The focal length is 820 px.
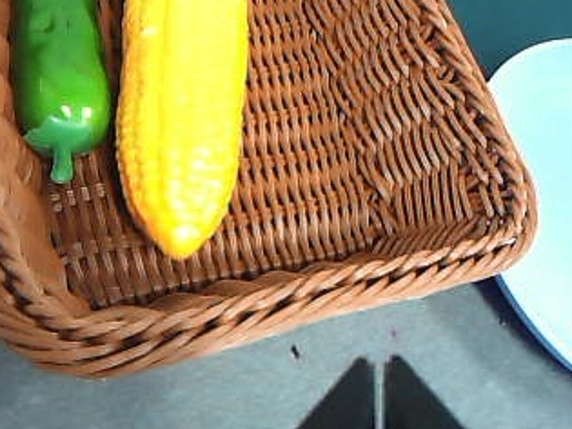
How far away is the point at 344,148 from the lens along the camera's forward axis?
36.2 cm

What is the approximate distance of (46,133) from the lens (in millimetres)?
292

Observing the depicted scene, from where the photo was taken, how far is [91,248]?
1.014 ft

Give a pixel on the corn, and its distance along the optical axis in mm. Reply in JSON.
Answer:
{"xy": [182, 82], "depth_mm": 294}

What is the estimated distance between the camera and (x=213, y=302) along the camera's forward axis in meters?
0.261

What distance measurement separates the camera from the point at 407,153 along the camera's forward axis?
0.344 meters

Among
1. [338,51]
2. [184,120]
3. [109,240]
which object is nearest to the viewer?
[184,120]

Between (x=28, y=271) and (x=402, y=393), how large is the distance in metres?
0.161

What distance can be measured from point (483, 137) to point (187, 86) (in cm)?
11.6

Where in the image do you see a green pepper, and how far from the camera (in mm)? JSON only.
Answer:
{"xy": [55, 17], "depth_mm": 309}

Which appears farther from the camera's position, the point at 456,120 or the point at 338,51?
the point at 338,51

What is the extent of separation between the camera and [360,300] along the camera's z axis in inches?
10.65

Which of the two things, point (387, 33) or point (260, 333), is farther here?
point (387, 33)

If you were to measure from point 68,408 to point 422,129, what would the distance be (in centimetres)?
17.1

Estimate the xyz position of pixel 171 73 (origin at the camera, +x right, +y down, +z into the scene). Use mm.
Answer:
(-40, -50, 295)

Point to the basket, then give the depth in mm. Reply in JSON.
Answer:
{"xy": [385, 133], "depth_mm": 352}

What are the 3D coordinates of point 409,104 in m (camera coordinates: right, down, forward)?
(0.052, -0.047, 0.345)

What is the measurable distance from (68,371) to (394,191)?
16.2cm

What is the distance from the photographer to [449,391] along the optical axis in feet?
1.104

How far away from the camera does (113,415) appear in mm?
296
